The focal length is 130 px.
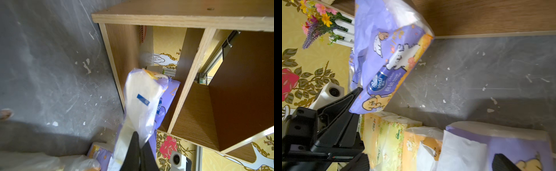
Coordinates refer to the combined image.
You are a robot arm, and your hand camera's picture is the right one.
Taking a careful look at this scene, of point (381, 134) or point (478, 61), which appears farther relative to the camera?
point (381, 134)

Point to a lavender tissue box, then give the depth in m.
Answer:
[386,49], 0.135 m

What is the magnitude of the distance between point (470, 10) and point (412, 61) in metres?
0.13

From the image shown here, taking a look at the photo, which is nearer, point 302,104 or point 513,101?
point 513,101

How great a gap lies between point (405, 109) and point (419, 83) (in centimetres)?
6.7

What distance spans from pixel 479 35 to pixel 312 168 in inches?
11.45

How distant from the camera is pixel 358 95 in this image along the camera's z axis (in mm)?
200

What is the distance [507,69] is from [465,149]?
0.11 metres

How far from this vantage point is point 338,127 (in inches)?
7.34

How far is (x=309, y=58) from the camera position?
631 mm

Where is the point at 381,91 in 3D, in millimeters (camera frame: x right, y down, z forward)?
(-43, 7, 158)

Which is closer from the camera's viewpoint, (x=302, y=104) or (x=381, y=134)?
(x=381, y=134)

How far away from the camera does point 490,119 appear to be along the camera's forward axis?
6.94 inches

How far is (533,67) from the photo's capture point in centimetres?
14.7

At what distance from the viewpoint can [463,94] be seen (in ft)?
0.68

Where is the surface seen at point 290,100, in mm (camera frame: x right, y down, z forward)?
(-526, 58, 578)

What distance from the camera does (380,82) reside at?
5.84 inches

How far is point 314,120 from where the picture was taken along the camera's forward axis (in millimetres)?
207
